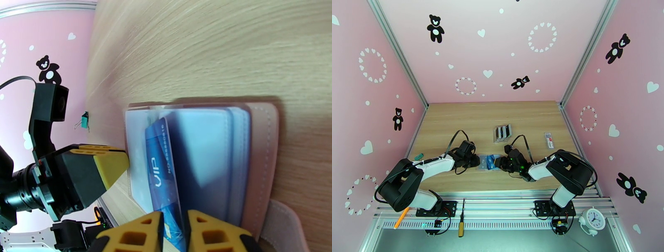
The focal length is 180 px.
How far back from the lens is the card holder near [260, 167]? No need to be exact.
Answer:
67 millimetres
Find the depth of the surface at [221, 104]. No need to be exact.
Answer:
86 millimetres
Camera-to-surface at [63, 194] range? No need to be exact.
Answer:
148 millimetres
Depth estimate for the surface at [152, 22], please. No need to be exact.
Answer:
143 millimetres
Tell me if the surface at [199, 138] is nearer to the camera than 230 millimetres. (yes/no)
Answer:
yes
farther from camera: the surface at [219, 173] or the surface at [41, 223]?
Answer:
the surface at [41, 223]
Estimate depth: the surface at [46, 118]. No need to be exact.
Answer:
154 millimetres
The card holder near [260, 167] from the surface at [219, 173], distance? No need to be exact.
Answer:
23 millimetres
